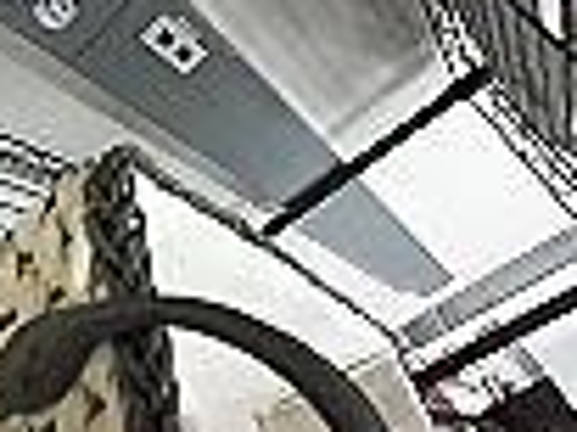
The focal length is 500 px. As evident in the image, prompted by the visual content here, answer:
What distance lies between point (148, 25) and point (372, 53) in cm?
33.8

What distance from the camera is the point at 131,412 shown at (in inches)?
5.02

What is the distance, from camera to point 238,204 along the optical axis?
0.852 m

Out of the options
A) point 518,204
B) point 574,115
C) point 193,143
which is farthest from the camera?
point 518,204

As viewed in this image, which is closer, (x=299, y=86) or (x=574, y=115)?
(x=574, y=115)

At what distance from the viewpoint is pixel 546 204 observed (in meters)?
1.430

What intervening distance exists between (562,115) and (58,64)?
513 mm

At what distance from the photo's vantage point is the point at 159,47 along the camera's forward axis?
0.505 meters

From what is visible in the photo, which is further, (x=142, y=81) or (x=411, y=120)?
(x=411, y=120)

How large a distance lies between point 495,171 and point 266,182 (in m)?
0.608

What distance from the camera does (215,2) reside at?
0.550m

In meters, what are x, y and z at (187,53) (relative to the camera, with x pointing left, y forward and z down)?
(0.105, 0.524, -0.167)

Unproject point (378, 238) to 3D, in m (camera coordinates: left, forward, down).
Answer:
(-0.186, 1.071, 0.048)

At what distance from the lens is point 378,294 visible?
1465 millimetres

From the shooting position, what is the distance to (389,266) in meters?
1.220

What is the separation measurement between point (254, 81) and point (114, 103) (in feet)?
0.547

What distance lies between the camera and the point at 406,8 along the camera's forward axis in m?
0.675

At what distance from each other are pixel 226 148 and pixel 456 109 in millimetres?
435

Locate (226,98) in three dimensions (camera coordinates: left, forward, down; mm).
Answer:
(73, 595, -137)

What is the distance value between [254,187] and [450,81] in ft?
1.175

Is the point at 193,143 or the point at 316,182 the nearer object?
the point at 193,143

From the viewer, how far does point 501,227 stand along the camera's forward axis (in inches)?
55.21

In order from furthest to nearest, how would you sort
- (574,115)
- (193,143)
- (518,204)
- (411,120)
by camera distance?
1. (518,204)
2. (411,120)
3. (193,143)
4. (574,115)
